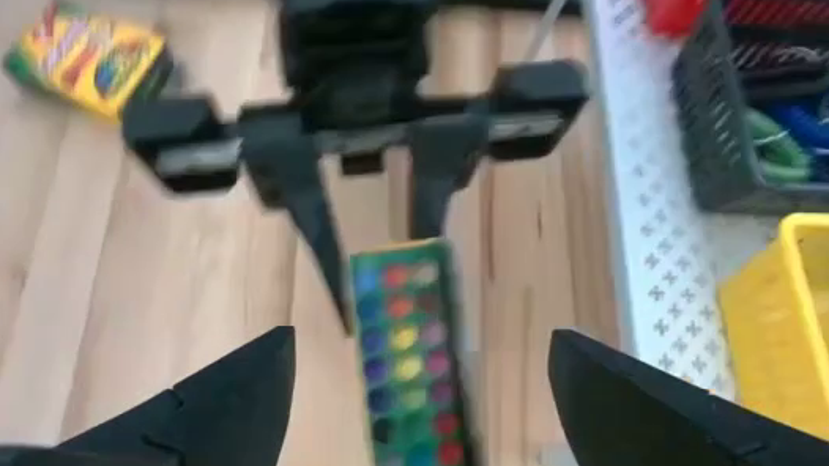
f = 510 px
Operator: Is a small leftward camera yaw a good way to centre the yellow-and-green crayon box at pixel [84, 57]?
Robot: yes
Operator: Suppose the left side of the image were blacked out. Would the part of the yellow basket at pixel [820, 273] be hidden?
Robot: no
